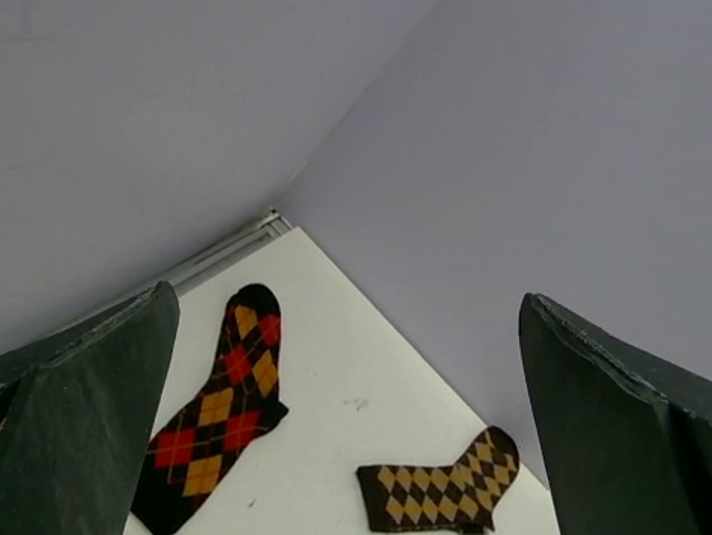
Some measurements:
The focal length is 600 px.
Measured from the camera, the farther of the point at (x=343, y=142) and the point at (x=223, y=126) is the point at (x=343, y=142).
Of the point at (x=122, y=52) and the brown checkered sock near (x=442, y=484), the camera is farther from the brown checkered sock near (x=442, y=484).
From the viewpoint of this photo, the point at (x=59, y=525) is ten centimetres away.
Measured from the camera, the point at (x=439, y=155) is seventy-nine centimetres away.
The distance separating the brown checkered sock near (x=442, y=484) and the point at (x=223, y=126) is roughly fifty-two centimetres.
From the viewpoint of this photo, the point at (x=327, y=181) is eighty-eight centimetres away.
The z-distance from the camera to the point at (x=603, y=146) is sixty-nine centimetres.
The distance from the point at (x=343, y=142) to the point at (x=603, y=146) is thirty-five centimetres.
